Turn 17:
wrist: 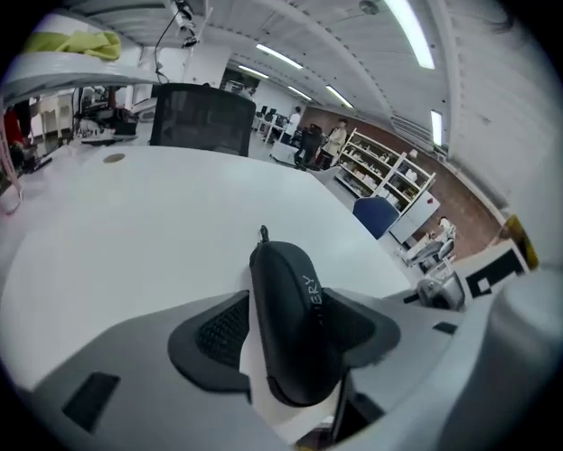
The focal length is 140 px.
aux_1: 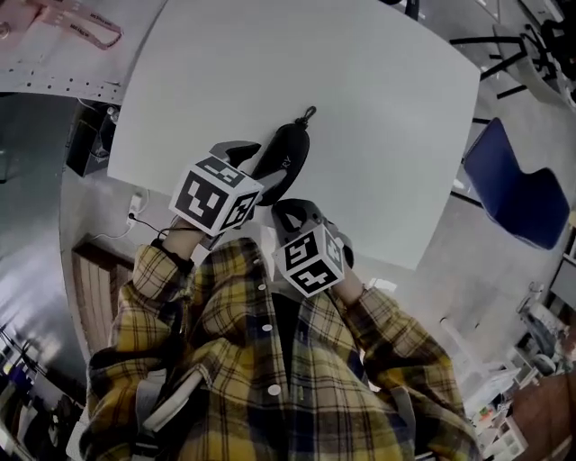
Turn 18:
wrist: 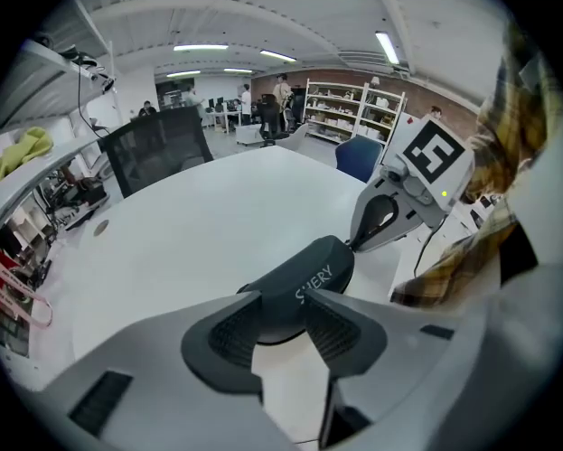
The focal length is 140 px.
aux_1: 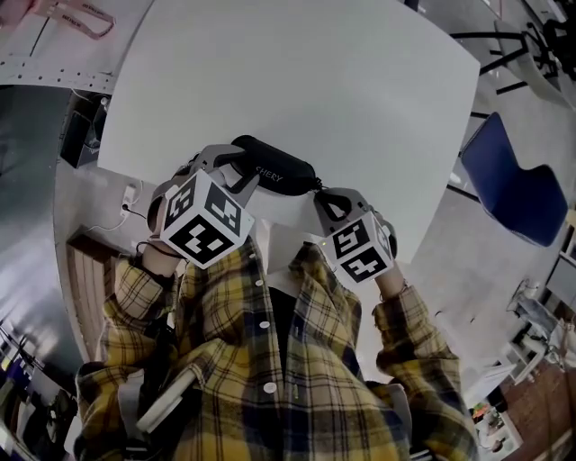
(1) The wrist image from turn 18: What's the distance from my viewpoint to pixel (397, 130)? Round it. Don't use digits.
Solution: two hundred twenty-nine centimetres
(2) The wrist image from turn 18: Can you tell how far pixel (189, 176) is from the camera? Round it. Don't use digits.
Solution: thirty-six centimetres
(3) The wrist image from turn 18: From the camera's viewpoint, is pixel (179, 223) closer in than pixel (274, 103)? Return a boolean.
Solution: true
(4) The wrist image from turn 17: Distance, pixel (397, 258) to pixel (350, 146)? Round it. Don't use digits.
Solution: three hundred eighty-nine centimetres
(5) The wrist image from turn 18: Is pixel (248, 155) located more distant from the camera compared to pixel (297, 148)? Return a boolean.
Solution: false
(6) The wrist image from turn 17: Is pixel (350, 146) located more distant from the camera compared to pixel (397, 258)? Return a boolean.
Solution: true
